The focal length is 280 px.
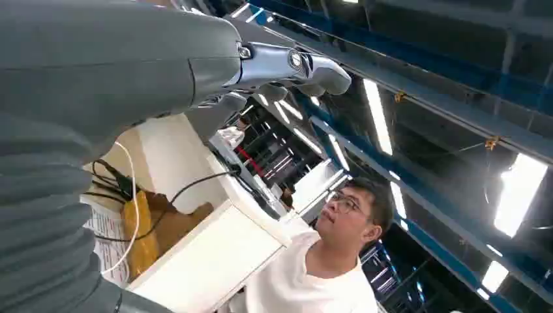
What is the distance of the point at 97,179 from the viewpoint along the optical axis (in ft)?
2.02
